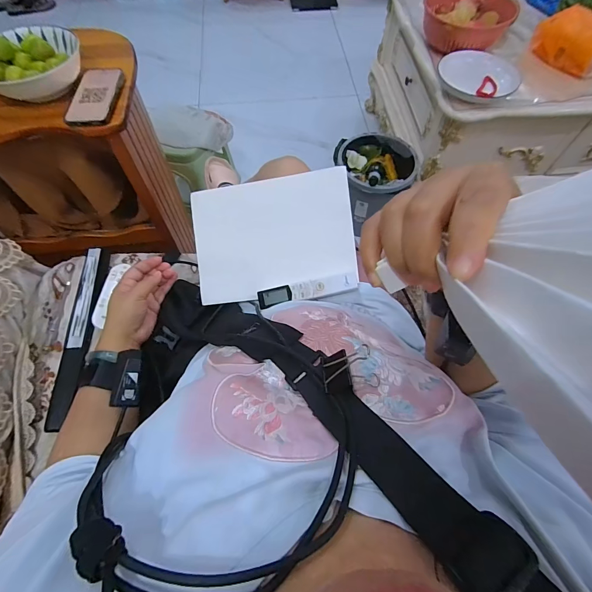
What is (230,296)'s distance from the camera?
547 millimetres

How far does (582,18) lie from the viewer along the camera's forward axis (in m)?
0.903

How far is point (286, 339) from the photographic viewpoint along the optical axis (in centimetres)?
36.2

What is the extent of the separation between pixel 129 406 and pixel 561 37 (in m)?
1.439

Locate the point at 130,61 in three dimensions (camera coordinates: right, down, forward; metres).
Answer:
(-0.343, -0.486, 0.672)

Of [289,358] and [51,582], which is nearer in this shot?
[51,582]

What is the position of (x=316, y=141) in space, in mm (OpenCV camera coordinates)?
(110, -816, 1714)

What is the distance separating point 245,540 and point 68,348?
528mm

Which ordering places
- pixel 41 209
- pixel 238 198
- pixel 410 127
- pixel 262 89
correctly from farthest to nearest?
pixel 262 89
pixel 410 127
pixel 41 209
pixel 238 198

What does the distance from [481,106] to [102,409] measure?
110.6 cm

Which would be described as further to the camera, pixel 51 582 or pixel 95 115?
pixel 95 115

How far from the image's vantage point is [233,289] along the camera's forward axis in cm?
54.8

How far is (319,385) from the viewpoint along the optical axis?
296 mm

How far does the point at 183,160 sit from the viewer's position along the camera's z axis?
1.110m

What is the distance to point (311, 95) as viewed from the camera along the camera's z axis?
191.1 cm

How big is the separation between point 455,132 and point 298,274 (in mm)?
745

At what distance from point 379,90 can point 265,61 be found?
103.9 centimetres

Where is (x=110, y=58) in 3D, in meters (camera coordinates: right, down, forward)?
(-0.373, -0.476, 0.652)

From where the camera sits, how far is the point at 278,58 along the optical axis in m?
2.113

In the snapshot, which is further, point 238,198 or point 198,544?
point 238,198

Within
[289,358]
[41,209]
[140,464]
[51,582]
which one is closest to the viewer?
[51,582]

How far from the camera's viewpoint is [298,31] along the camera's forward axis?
2.219m

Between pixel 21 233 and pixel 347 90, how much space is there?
1.740 m
